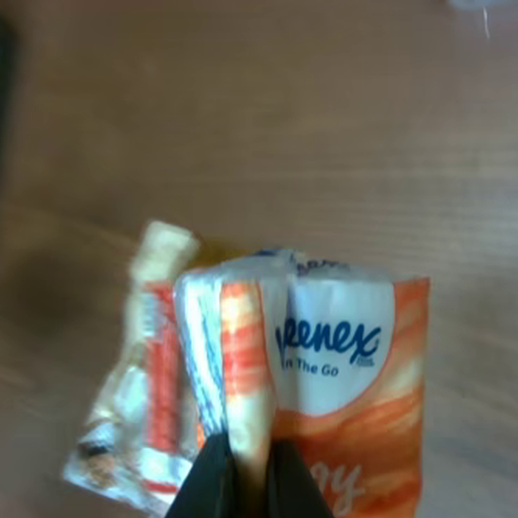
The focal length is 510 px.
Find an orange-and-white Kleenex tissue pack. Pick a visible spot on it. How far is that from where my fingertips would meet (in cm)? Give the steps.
Where the fingertips would meet: at (257, 463), depth ≈ 9.5 cm
Orange-and-white Kleenex tissue pack: at (305, 327), depth ≈ 9.1 cm
Ahead = object depth - fingertip depth = 9.1 - 9.5 = -0.4 cm
Right of the fingertips ≈ 0.9 cm
Down from the fingertips ≈ -2.6 cm
Total distance = √(ahead² + right² + down²) = √((-0.4)² + 0.9² + (-2.6)²) = 2.8 cm
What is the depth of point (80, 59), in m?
0.49
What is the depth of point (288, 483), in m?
0.07
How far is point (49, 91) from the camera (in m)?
0.51
